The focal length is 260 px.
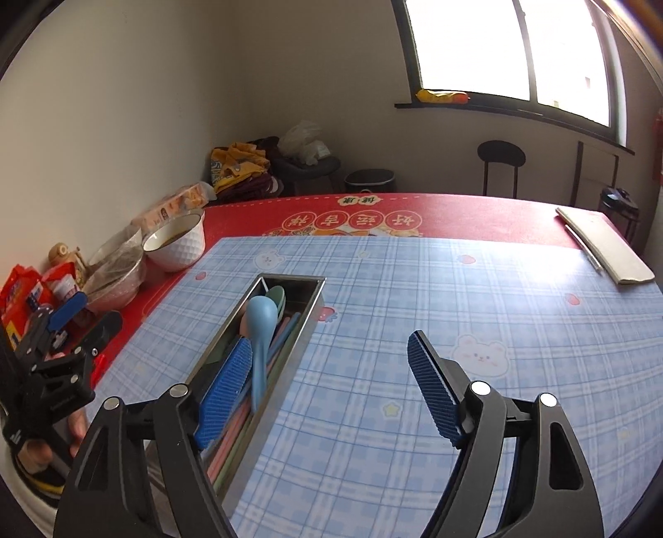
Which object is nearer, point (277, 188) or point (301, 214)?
point (301, 214)

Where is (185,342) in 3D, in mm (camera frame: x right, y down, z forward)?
(-196, 93, 308)

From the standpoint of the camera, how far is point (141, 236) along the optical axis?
597mm

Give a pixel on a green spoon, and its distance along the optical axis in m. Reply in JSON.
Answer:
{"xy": [277, 295], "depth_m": 0.308}

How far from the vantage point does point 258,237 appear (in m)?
0.509

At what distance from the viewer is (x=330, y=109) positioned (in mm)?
1071

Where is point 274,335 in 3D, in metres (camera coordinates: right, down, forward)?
(-0.061, 0.070, 0.288)

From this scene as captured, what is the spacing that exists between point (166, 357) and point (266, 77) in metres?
1.375

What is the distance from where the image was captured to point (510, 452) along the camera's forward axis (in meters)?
0.133

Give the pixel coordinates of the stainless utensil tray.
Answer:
(286, 327)

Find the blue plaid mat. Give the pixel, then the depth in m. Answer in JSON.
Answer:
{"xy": [414, 315], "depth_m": 0.282}

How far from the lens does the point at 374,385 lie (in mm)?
223

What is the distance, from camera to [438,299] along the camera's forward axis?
0.293 metres

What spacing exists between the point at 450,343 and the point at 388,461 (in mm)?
137

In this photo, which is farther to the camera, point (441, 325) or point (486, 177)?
point (486, 177)

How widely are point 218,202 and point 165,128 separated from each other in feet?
1.296

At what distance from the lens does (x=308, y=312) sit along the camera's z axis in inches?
10.29

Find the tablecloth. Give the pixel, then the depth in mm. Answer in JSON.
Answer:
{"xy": [456, 207], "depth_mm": 473}

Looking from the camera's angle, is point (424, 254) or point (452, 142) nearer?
point (424, 254)

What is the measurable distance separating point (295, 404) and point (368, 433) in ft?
0.246

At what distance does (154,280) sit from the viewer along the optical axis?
46.2cm

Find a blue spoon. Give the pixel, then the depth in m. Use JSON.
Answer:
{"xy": [261, 327], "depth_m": 0.260}
